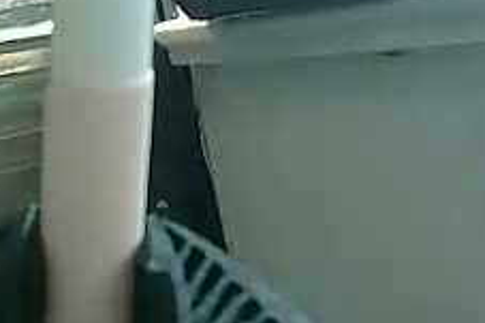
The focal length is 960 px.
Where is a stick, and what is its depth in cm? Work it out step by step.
Location: (101, 101)
Endpoints: (44, 246), (136, 251)
Size in the image = √((136 - 44)² + (251 - 246)²) = 92 px
Physical size ≈ 1.1 cm
Distance from the camera = focal length × physical size / size in the image = 960 × 1.1 / 92 = 11.5 cm
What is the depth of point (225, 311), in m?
0.105
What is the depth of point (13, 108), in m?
0.715
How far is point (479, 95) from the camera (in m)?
0.528
